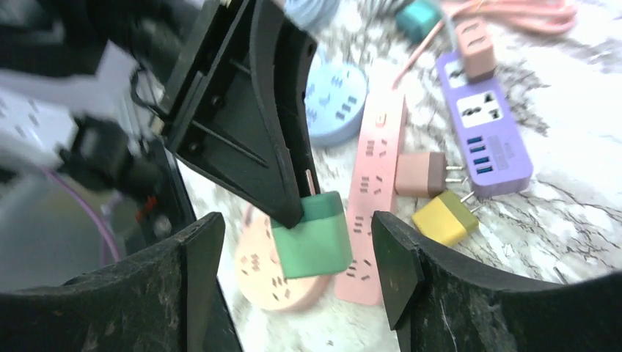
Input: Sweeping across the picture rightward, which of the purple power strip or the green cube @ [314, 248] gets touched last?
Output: the purple power strip
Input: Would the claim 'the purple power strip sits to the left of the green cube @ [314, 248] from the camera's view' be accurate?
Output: no
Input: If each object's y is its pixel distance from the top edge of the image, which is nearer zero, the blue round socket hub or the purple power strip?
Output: the blue round socket hub
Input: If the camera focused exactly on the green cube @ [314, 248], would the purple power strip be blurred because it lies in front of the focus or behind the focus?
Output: behind the focus
